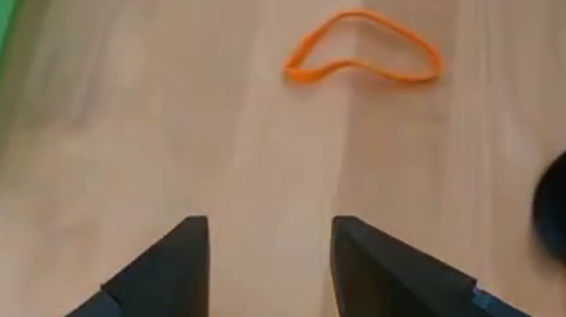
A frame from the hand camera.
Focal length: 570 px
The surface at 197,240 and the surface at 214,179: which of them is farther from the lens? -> The surface at 214,179
